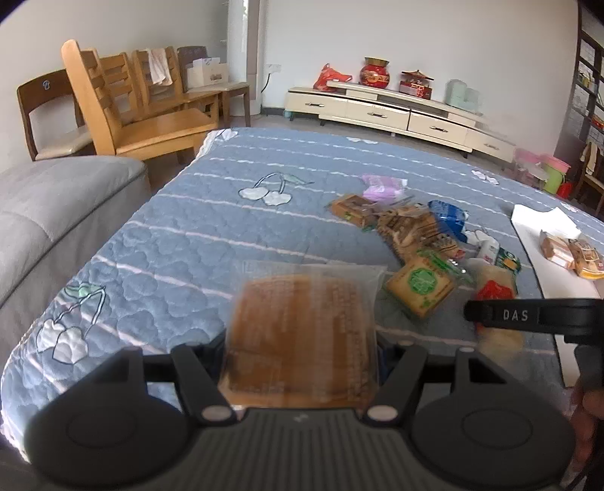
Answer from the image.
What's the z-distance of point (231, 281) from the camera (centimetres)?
21.2 centimetres

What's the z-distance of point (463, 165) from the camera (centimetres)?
47.0 centimetres

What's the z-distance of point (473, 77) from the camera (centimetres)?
169.7 centimetres

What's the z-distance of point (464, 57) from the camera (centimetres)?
161.3 centimetres

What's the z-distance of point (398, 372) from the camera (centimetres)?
7.9 centimetres

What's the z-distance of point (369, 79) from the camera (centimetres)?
194.0 centimetres

